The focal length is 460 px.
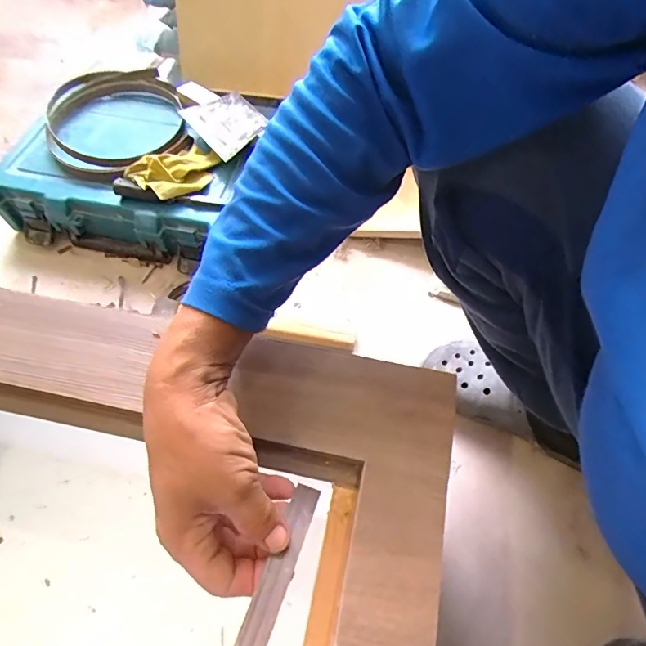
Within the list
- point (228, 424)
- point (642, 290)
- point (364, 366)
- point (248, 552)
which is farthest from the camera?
point (364, 366)

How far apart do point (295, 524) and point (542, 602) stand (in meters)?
0.379

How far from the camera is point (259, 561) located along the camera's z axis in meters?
0.300

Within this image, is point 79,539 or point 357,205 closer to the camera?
point 357,205

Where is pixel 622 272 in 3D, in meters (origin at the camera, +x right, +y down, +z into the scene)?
(0.145, -0.024, 0.222)

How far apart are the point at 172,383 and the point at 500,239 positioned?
0.241 meters

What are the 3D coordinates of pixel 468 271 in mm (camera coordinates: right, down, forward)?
(115, -40, 360)

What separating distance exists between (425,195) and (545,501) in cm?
43.4

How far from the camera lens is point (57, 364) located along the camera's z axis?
1.266ft

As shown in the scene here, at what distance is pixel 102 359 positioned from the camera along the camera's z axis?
389 millimetres

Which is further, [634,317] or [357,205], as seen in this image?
[357,205]

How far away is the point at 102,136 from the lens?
77.6 centimetres

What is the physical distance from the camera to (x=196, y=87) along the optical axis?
0.776 meters

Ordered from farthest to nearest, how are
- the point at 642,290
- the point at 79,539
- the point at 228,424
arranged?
the point at 79,539 > the point at 228,424 > the point at 642,290

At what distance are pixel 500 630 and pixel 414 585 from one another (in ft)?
0.949

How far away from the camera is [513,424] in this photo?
56.7 centimetres

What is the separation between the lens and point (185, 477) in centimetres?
26.4

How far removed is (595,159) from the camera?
28.3 cm

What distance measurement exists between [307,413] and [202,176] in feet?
1.566

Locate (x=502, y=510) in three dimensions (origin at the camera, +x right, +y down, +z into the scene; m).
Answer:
(0.224, 0.234, 0.574)

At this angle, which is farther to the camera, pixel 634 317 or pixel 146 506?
pixel 146 506

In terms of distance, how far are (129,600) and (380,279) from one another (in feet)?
1.780

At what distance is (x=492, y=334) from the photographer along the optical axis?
16.91 inches
